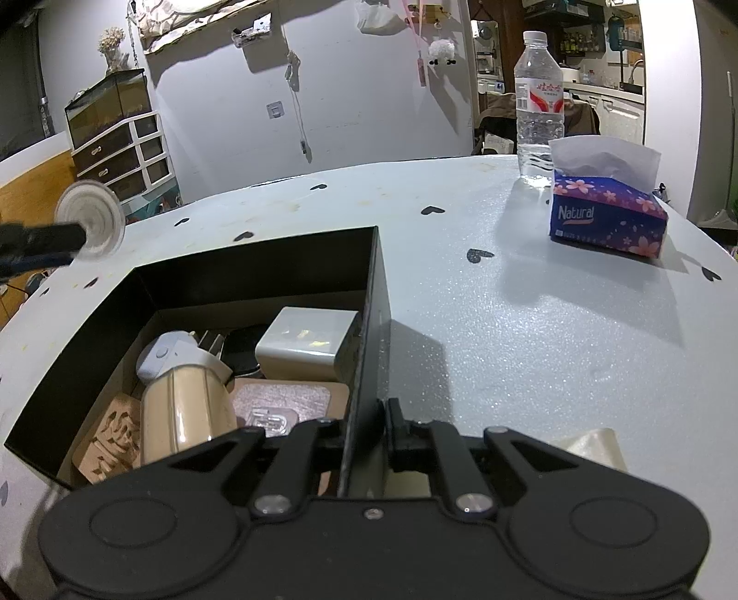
What's the distance to the surface at [564, 60] from the camera position?
=> 212.3 cm
Farther one, the surface at [642, 177] or the surface at [172, 427]?
=> the surface at [642, 177]
Between the surface at [257, 505] and the surface at [259, 126], which is further from where the shot was taken?
=> the surface at [259, 126]
Need to know the nearer one: the surface at [414, 103] or the surface at [267, 206].
=> the surface at [267, 206]
Between the surface at [257, 505] and the surface at [267, 206], what's the distance?
=> 49.2 cm
Let me check the distance from the surface at [259, 126] to the surface at [172, 427].
=> 119.6 cm
